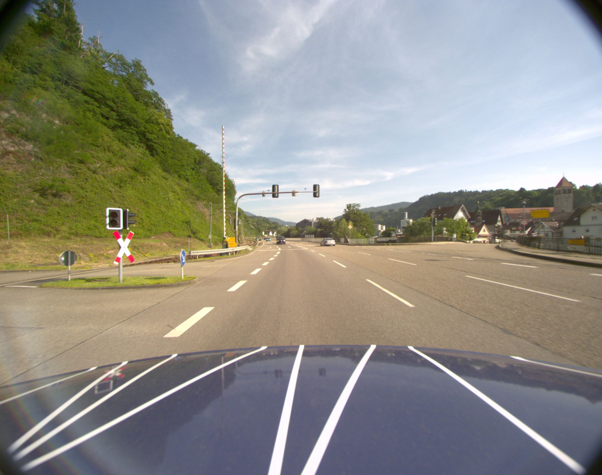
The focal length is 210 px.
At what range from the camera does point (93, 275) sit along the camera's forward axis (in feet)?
35.9

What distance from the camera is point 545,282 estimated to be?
21.7 ft

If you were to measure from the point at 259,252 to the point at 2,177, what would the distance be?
23.6 metres

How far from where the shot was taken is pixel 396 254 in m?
16.9

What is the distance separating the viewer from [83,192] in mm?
23316

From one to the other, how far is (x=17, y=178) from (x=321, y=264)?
29013 millimetres

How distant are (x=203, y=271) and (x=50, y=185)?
71.3 feet

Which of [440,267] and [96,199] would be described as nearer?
[440,267]

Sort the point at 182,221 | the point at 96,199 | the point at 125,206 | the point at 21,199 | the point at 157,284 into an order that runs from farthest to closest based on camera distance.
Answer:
1. the point at 182,221
2. the point at 125,206
3. the point at 96,199
4. the point at 21,199
5. the point at 157,284

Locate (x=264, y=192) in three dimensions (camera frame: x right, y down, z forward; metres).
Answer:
(-3.80, -4.71, 21.09)

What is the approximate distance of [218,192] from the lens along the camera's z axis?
6846 centimetres

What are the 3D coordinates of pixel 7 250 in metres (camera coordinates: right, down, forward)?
(-18.78, 0.69, 13.48)

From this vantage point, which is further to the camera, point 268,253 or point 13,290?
point 268,253

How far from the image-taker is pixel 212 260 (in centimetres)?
1645

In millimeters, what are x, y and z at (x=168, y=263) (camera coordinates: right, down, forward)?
(-10534, 1871, 16627)

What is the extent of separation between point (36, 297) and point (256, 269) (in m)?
7.63

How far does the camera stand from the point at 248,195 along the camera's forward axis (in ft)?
68.5

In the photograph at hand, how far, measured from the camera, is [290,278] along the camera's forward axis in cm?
856

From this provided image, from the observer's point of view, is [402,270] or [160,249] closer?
[402,270]

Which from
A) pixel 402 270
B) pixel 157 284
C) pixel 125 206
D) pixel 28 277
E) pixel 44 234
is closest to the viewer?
pixel 157 284

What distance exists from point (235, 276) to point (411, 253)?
538 inches

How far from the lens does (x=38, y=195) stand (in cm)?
1950

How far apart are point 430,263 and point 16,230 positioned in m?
29.0
